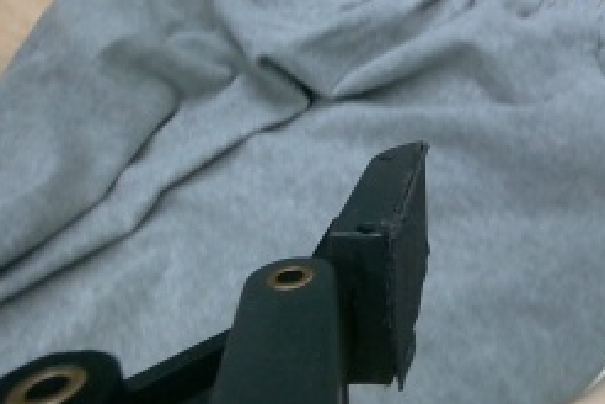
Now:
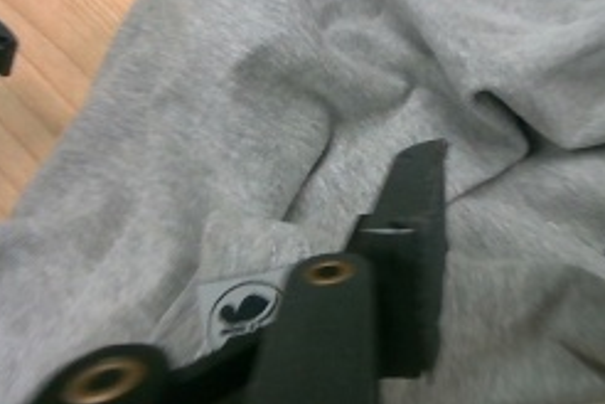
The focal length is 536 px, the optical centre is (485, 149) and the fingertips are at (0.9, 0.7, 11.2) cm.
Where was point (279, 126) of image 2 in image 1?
[134, 93]
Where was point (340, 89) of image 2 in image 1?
[179, 71]
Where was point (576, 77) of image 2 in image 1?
[330, 52]
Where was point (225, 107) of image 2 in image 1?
[94, 77]
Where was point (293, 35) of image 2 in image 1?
[143, 34]
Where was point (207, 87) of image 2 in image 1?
[81, 66]
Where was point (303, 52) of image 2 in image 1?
[150, 45]
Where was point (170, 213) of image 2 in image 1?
[54, 142]
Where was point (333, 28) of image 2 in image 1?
[176, 36]
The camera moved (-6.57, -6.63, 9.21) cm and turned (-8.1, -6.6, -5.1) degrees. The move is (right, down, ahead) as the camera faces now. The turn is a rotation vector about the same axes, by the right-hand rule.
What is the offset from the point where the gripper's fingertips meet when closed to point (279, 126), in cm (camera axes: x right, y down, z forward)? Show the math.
In image 1: (134, 93)
Lens distortion: small
Corrected for the turn = (134, 93) rotated by (8.1, 6.6, 5.1) degrees = (217, -7)
Disparity in y = -7 − 126 = -133 px
Pixels from centre = -7 − 149 = -156 px
Depth = (focal length × move down − pixels from centre × move ahead) ÷ disparity = (536 × (-6.63) − (-156) × 9.21) ÷ (-133) = (-3553.68 − (-1436.76)) ÷ (-133) = -2116.92 ÷ (-133) = 15.9 cm
Right of the camera = (x − centre x) × depth ÷ focal length = (279 − 485) × 15.9 ÷ 536 = -6.1 cm
Down from the camera = (y − centre y) × depth ÷ focal length = (126 − 149) × 15.9 ÷ 536 = -0.7 cm
Offset = (right, down, depth) − fingertips = (-6.1, -0.7, 15.9) − (0.9, 0.7, 11.2) = (-7.0, -1.4, 4.7) cm
Would closing now pinch that exact spot? no
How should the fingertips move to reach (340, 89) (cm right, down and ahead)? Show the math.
In image 1: (179, 71)
Lens distortion: small
Corrected for the turn = (179, 71) rotated by (8.1, 6.6, 5.1) degrees = (259, -26)
Disparity in y = -26 − 89 = -115 px
Pixels from centre = -26 − 149 = -175 px
Depth = (focal length × move down − pixels from centre × move ahead) ÷ disparity = (536 × (-6.63) − (-175) × 9.21) ÷ (-115) = (-3553.68 − (-1611.75)) ÷ (-115) = -1941.93 ÷ (-115) = 16.9 cm
Right of the camera = (x − centre x) × depth ÷ focal length = (340 − 485) × 16.9 ÷ 536 = -4.6 cm
Down from the camera = (y − centre y) × depth ÷ focal length = (89 − 149) × 16.9 ÷ 536 = -1.9 cm
Offset = (right, down, depth) − fingertips = (-4.6, -1.9, 16.9) − (0.9, 0.7, 11.2) = (-5.5, -2.6, 5.7) cm
Would closing now pinch that exact spot? no
